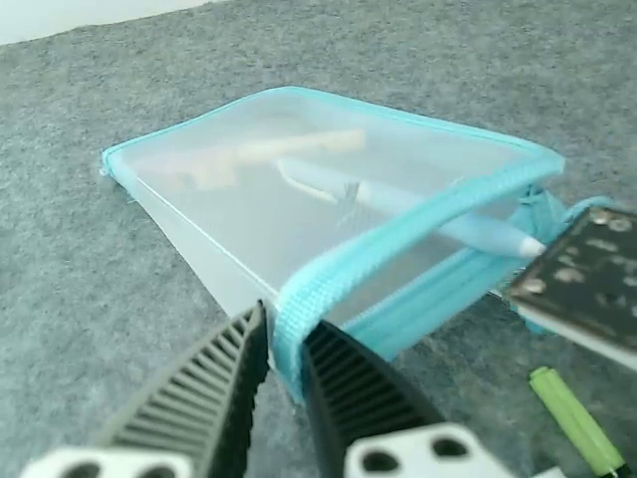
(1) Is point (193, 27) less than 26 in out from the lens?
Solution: yes
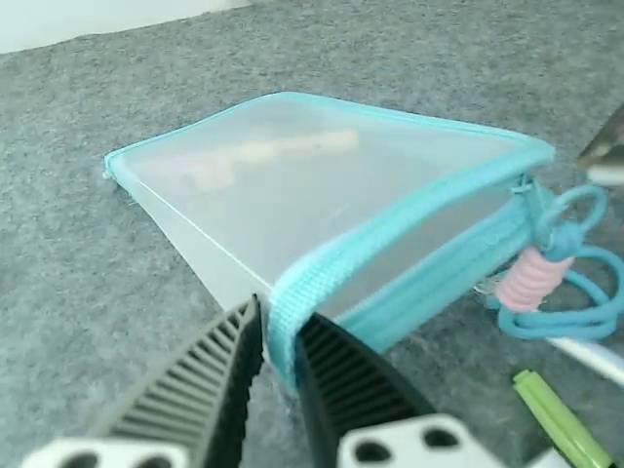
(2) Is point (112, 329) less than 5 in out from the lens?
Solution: no
